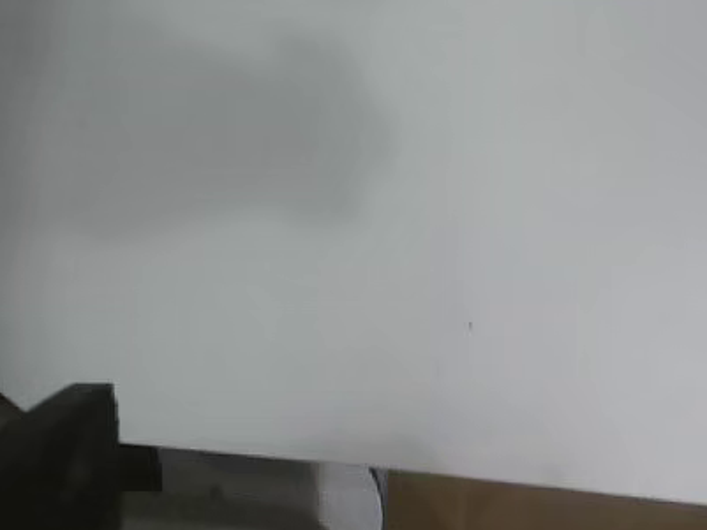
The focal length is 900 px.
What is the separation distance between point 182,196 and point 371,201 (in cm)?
6.5

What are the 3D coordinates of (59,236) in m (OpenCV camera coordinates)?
(-0.101, -0.010, 0.326)

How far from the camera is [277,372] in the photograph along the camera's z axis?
0.320 meters

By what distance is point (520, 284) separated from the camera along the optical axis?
12.05 inches

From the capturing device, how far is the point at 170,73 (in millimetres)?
314

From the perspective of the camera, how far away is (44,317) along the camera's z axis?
33.0cm

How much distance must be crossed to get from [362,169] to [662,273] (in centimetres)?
10.8

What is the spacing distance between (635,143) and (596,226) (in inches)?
1.21

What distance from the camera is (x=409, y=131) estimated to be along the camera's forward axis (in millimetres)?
306

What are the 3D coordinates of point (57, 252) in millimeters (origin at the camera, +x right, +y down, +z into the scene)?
(-102, -5, 327)

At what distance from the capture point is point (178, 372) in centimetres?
32.5

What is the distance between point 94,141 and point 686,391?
8.68 inches

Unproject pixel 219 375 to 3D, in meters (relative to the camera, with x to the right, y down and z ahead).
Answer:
(-0.046, 0.038, 0.323)

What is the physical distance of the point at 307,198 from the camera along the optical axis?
313mm

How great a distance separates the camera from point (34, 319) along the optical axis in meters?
0.331

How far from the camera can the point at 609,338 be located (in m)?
0.304

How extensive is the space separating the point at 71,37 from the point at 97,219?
6.3 centimetres

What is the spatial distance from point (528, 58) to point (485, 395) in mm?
116
